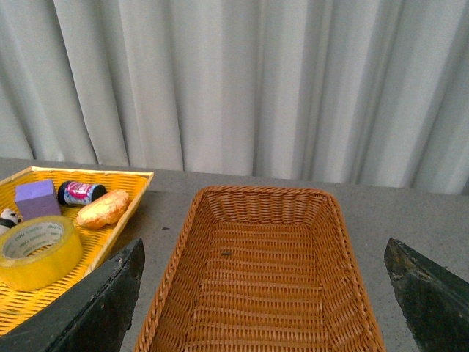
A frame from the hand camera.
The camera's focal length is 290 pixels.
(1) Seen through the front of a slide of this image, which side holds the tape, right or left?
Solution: Left.
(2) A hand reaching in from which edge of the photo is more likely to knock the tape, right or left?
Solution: Left.
